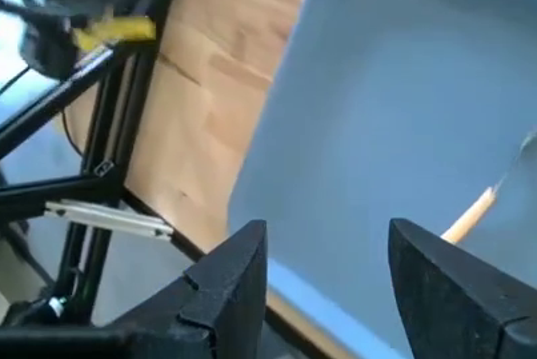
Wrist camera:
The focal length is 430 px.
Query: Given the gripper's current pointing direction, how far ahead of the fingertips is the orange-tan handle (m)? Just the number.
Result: 0.225
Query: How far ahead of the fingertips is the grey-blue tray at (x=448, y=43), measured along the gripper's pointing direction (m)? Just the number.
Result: 0.273
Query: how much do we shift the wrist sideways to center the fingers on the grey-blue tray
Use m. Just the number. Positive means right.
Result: 0.118
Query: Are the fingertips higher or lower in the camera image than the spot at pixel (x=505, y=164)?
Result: lower
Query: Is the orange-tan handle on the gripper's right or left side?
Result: right
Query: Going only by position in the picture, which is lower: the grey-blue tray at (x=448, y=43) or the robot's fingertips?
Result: the robot's fingertips
